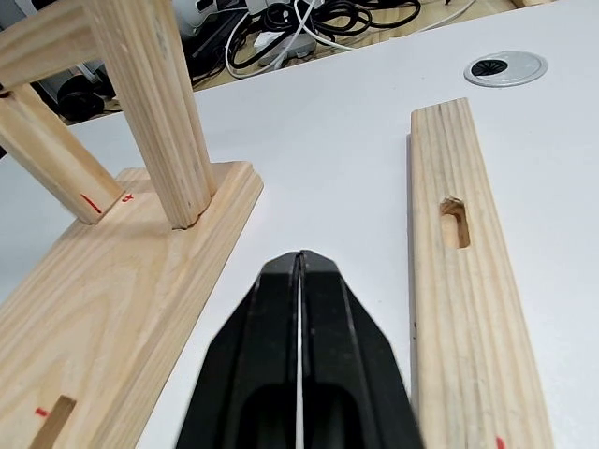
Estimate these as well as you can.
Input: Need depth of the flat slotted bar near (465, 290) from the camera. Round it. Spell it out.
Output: eleven centimetres
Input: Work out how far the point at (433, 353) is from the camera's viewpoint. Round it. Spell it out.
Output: ten centimetres
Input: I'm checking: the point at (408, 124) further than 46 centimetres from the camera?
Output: no
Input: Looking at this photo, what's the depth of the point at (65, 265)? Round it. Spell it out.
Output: nineteen centimetres
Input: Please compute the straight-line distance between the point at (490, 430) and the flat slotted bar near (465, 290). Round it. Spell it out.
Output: five centimetres
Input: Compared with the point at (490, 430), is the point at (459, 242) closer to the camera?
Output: no
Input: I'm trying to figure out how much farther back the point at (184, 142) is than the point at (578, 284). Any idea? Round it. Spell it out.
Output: four centimetres
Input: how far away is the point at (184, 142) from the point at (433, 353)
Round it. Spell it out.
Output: sixteen centimetres
